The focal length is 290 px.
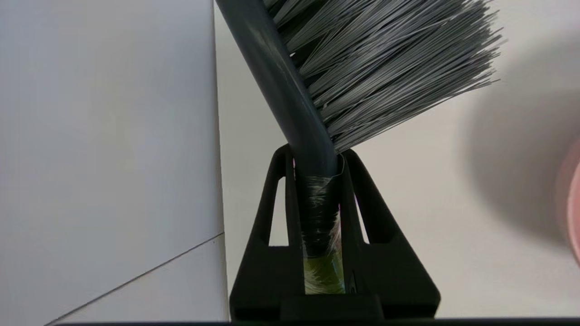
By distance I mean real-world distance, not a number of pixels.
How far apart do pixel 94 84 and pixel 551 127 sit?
320 mm

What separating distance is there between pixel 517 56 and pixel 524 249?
0.477 feet

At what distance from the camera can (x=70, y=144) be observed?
18.0 cm

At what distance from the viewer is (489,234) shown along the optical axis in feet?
0.753

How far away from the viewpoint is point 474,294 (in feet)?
0.777

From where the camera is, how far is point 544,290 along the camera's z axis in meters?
0.219

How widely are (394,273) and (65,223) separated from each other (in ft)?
0.654

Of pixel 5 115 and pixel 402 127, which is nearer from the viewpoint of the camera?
pixel 5 115

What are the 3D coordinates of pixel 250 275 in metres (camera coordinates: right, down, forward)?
(-0.011, 0.026, 0.070)

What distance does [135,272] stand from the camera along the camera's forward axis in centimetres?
23.0

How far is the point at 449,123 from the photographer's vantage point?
23.4 centimetres

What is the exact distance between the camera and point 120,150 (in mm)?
213

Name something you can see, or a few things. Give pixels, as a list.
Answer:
- bristles (385, 59)

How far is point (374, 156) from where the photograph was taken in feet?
0.846

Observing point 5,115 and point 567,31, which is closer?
point 5,115

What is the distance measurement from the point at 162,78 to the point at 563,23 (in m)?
0.304

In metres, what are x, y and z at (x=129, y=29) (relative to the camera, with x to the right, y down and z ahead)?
(-0.122, -0.102, 0.215)

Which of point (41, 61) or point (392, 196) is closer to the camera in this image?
point (41, 61)
